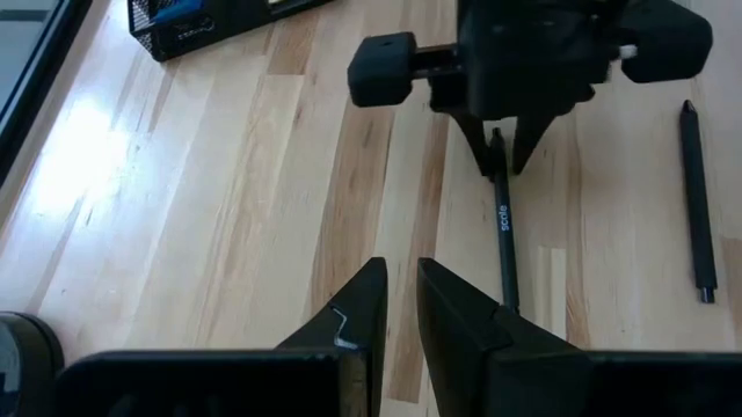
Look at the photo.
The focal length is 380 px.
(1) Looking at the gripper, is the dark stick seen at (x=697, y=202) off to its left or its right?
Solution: right
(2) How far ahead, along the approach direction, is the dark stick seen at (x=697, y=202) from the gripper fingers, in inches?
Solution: approx. 5.5 in
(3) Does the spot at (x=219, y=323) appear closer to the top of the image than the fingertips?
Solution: no
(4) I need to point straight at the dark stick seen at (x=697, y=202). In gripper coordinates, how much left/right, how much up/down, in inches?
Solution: right by 8.1 in and down by 0.9 in
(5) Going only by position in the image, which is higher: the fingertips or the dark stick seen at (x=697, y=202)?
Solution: the dark stick seen at (x=697, y=202)
